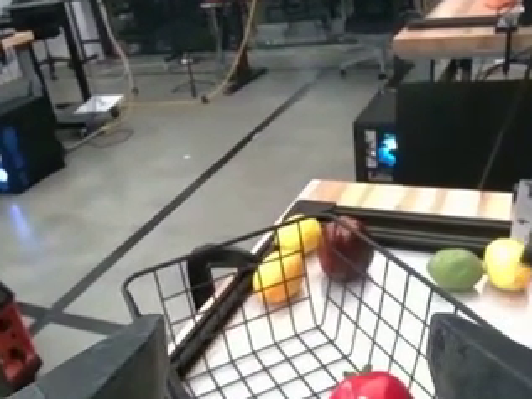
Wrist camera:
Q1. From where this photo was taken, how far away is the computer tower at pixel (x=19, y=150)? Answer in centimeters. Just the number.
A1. 337.6

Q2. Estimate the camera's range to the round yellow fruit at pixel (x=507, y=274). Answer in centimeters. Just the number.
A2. 58.3

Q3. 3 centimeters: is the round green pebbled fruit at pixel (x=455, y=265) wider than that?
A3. yep

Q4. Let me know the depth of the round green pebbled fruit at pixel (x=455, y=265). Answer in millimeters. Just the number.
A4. 597

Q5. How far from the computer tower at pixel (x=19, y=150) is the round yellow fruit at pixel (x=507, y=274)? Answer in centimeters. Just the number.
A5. 333.0

